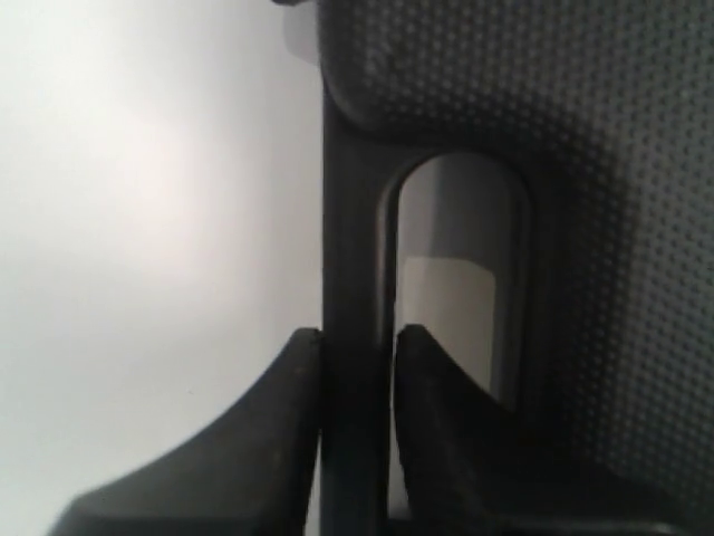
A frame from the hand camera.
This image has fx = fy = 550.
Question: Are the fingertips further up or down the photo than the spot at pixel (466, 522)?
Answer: up

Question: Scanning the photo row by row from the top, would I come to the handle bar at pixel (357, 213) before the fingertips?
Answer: yes

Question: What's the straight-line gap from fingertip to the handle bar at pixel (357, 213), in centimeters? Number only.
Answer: 4.2

